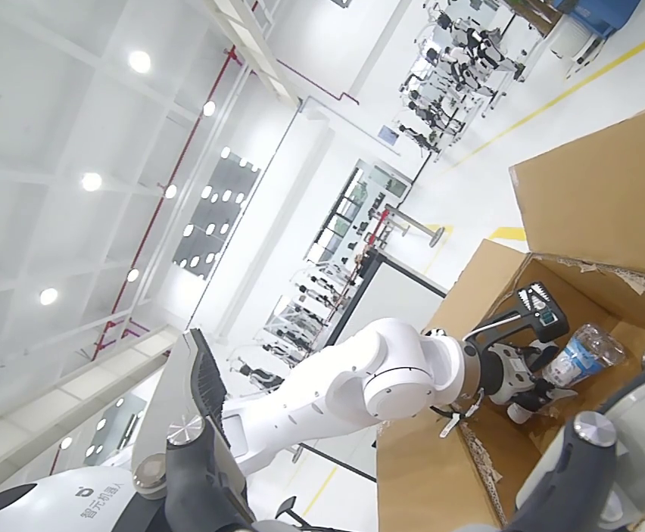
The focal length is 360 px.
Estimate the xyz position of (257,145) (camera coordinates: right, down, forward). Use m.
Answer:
(-0.968, -1.680, 5.581)

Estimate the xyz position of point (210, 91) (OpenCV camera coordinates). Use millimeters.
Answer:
(-1511, -2290, 5237)

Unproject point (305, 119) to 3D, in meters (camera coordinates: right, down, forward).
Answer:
(-0.264, -2.010, 5.372)

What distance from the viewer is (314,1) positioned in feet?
16.391

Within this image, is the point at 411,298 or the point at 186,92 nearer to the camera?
the point at 411,298

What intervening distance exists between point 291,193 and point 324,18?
239.4 cm

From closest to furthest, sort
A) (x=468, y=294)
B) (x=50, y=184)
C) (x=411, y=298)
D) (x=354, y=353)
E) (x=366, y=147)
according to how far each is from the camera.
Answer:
1. (x=354, y=353)
2. (x=468, y=294)
3. (x=411, y=298)
4. (x=50, y=184)
5. (x=366, y=147)

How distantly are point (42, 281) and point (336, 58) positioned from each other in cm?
444.7

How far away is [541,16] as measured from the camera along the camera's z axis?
3017 mm

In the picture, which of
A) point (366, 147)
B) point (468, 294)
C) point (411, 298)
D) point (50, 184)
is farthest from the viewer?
point (366, 147)

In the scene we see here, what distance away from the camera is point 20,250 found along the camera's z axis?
12.770ft

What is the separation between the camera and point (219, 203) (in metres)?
5.748

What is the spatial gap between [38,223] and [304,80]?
3586 mm

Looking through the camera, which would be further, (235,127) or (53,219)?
(235,127)

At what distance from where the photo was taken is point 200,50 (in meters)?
4.810

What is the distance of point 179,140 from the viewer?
5210 mm

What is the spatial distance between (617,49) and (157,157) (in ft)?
16.407

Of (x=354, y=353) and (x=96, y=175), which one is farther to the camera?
(x=96, y=175)

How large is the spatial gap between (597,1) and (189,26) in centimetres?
408.8

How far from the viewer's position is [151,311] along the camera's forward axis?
6.060 meters

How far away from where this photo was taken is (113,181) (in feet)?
14.867

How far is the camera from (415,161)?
17.166 ft

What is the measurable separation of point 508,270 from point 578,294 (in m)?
0.101
